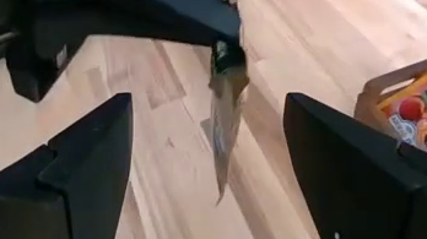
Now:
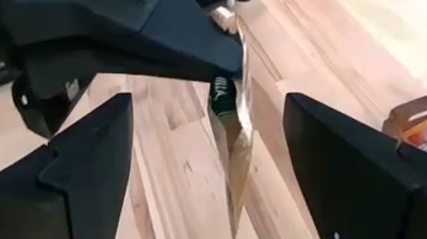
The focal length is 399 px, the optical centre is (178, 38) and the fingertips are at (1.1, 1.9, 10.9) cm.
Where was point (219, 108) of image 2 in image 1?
[223, 66]
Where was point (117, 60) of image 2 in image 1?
[123, 22]
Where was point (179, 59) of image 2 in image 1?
[184, 22]
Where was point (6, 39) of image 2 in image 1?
out of view
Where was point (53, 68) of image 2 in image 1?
[60, 27]
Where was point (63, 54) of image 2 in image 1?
[72, 14]
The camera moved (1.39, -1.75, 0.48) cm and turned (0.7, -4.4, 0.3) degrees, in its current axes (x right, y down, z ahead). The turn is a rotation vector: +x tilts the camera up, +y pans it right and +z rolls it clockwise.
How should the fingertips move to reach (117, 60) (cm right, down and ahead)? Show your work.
In image 1: (123, 22)
Lens distortion: small
Without the rotation = (123, 22) rotated by (-0.7, 4.4, -0.3) degrees = (154, 27)
Shift in x = 154 − 117 = 37 px
Pixels from centre = 154 − 178 = -24 px
Depth = (focal length × move right − pixels from centre × move ahead) / shift = (399 × 1.39 − (-24) × 0.48) / 37 = (554.61 − (-11.52)) / 37 = 566.13 / 37 = 15.3 cm
Right of the camera = (x − centre x) × depth / focal length = (117 − 178) × 15.3 / 399 = -2.3 cm
Down from the camera = (y − centre y) × depth / focal length = (60 − 38) × 15.3 / 399 = 0.8 cm
Offset = (right, down, depth) − fingertips = (-2.3, 0.8, 15.3) − (1.1, 1.9, 10.9) = (-3.4, -1.1, 4.4) cm
Between the fingers? no
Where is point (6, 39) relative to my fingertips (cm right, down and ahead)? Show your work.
In image 1: out of view, so can't triangulate
Depth by eye ≈ 15.3 cm
Right of the camera = (x − centre x) × depth / focal length = (6 − 178) × 15.3 / 399 = -6.6 cm
Down from the camera = (y − centre y) × depth / focal length = (39 − 38) × 15.3 / 399 = 0.0 cm
Offset = (right, down, depth) − fingertips = (-6.6, 0.0, 15.3) − (1.1, 1.9, 10.9) = (-7.7, -1.9, 4.4) cm
Between the fingers? no
